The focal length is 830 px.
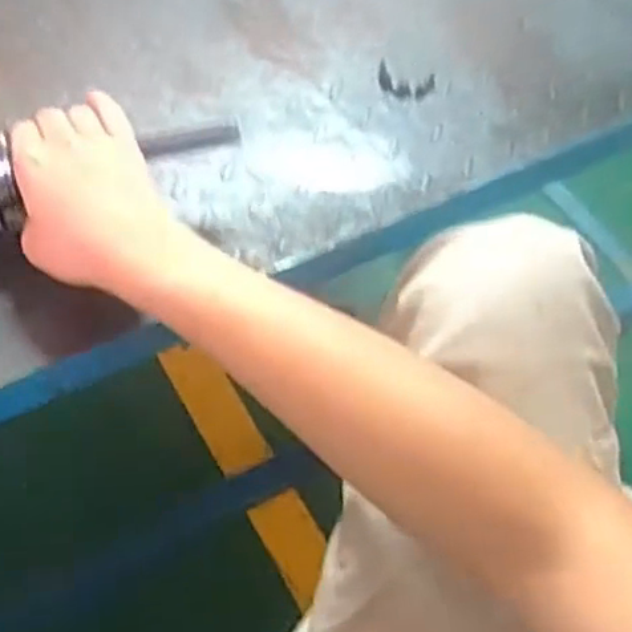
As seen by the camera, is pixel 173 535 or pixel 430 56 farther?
pixel 173 535

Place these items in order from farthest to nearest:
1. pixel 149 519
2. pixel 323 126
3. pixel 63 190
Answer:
pixel 149 519, pixel 323 126, pixel 63 190

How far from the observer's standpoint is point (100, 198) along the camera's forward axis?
0.45 meters

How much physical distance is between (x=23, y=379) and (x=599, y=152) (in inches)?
18.10

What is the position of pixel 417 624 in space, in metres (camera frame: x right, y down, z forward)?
(0.054, 0.168, 0.450)

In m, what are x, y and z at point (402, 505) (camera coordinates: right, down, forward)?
(0.041, 0.093, 0.407)

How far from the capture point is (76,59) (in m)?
0.65

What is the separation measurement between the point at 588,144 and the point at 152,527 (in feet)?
1.76

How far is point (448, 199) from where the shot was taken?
0.60 metres

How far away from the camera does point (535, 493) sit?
0.38 m

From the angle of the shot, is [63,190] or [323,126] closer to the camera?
[63,190]

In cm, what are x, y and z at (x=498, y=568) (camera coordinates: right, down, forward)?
(8.1, 11.4, 38.0)

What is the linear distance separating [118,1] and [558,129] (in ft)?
1.20

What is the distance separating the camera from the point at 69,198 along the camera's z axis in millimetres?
459

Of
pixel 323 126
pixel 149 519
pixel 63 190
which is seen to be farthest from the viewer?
pixel 149 519

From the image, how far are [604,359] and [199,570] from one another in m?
0.52

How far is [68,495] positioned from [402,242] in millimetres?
450

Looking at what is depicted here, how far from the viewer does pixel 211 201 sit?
58.1cm

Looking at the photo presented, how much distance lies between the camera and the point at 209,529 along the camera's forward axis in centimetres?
85.2

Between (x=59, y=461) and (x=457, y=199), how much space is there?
0.47 meters

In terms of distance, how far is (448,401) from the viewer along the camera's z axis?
40.9 cm

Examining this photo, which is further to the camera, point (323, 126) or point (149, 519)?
point (149, 519)

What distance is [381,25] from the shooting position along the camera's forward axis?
2.315 ft
